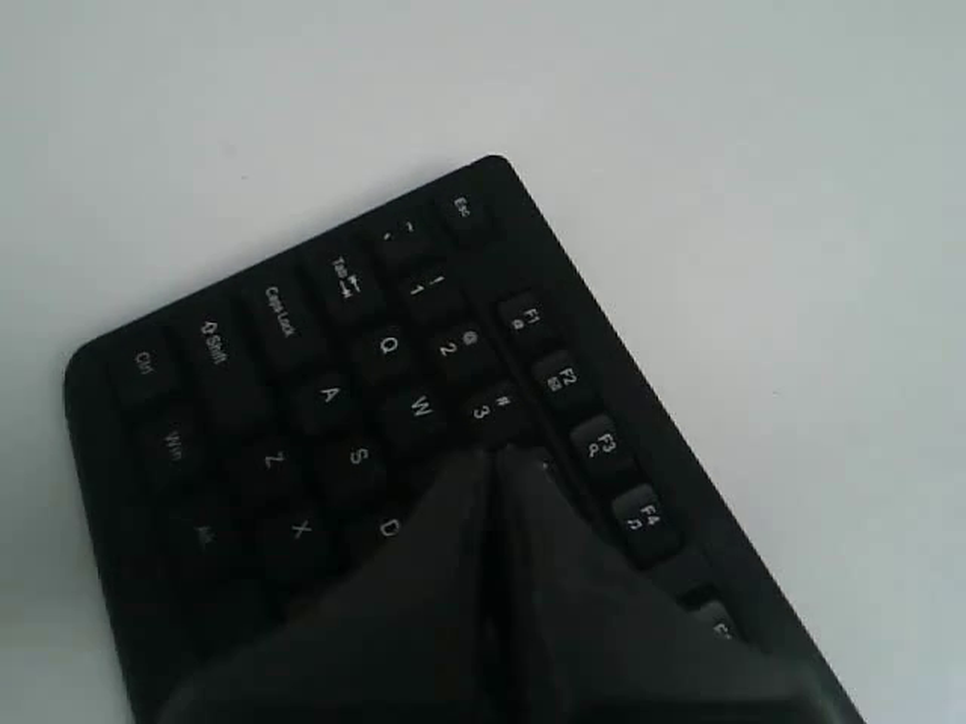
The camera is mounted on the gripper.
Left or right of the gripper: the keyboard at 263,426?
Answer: left
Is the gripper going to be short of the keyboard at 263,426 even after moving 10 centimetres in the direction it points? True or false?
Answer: False
